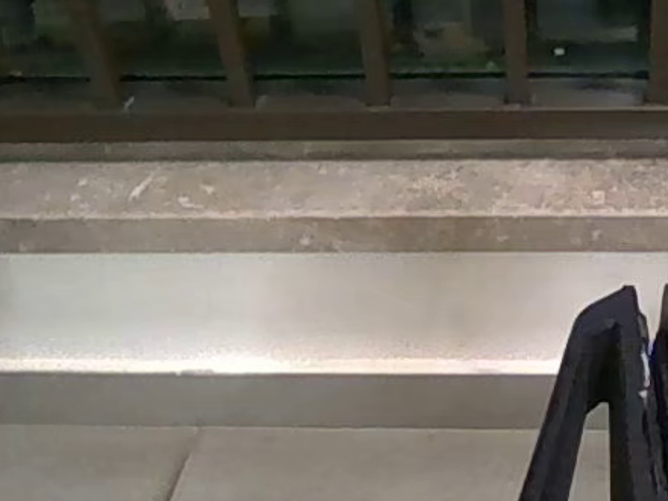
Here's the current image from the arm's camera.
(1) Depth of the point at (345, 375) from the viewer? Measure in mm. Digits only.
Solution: 1036
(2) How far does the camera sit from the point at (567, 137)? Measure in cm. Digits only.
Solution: 90.6
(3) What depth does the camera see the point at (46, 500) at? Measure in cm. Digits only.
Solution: 107.1
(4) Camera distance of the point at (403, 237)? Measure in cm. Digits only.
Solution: 89.9
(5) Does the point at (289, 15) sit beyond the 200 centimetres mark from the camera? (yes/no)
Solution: no
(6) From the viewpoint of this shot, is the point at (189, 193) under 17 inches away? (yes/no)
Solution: no
